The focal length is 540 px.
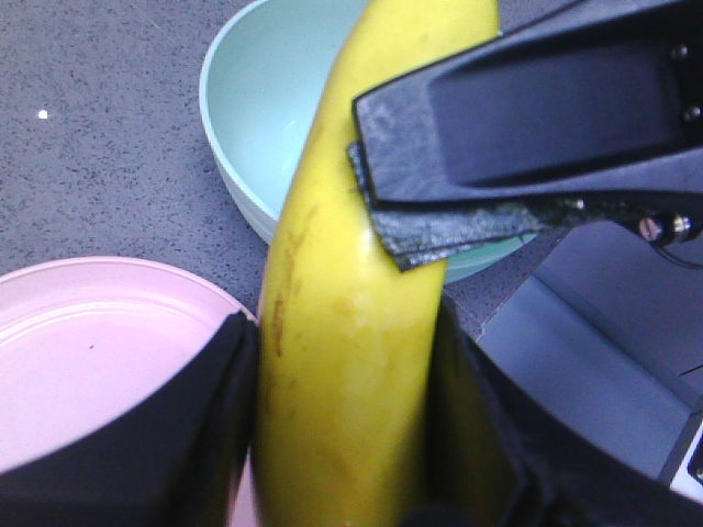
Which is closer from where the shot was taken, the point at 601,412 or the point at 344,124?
the point at 344,124

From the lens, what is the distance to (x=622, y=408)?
1081 millimetres

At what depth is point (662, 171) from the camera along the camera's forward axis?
95mm

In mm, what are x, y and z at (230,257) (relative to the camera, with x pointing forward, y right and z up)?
(320, -73, -11)

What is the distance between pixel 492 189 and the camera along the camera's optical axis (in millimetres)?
97

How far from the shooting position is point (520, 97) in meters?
0.098

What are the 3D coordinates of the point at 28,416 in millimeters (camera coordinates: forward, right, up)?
(255, -153, -84)

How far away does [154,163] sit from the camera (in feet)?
1.129

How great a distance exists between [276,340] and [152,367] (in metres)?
0.192

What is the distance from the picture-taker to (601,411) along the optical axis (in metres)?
1.072

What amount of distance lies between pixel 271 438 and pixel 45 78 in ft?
1.138

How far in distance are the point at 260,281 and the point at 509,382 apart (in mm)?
235

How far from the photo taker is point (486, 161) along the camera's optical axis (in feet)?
0.321

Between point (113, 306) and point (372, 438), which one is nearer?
point (372, 438)

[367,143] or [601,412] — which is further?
[601,412]

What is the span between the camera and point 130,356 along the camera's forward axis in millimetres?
277

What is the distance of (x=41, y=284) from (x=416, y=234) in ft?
0.793

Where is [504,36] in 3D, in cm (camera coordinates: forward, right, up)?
(9.7, 2.7, 3.6)

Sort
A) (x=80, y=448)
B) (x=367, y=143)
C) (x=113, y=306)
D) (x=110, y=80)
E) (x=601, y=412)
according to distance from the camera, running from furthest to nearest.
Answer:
(x=601, y=412) → (x=110, y=80) → (x=113, y=306) → (x=367, y=143) → (x=80, y=448)

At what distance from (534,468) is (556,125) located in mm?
59

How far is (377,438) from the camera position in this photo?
0.351ft

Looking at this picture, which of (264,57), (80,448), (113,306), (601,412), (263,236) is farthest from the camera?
(601,412)

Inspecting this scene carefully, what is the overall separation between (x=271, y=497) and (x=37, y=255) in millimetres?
248
